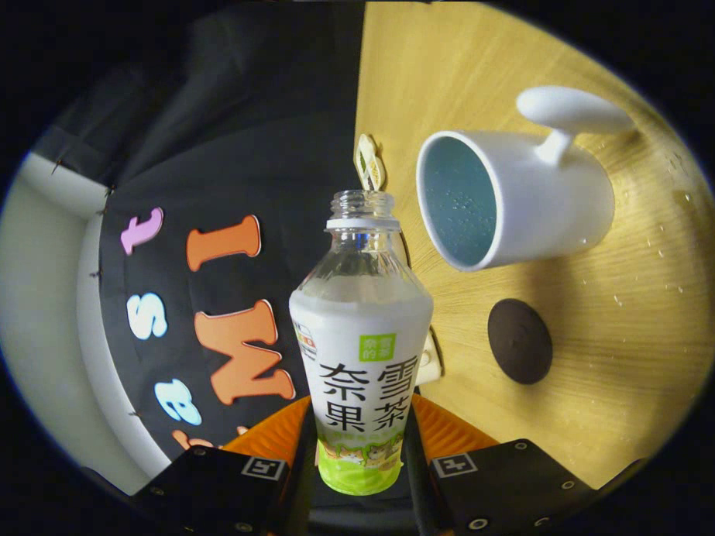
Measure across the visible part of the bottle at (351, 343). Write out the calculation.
Actual size ~ 5.0 cm
Edges: (302, 352), (428, 329)
Size in the image = sqrt((428 - 302)**2 + (352 - 329)**2) = 128 px
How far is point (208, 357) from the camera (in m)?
0.645
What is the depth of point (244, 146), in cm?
74.2
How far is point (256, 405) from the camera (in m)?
0.631
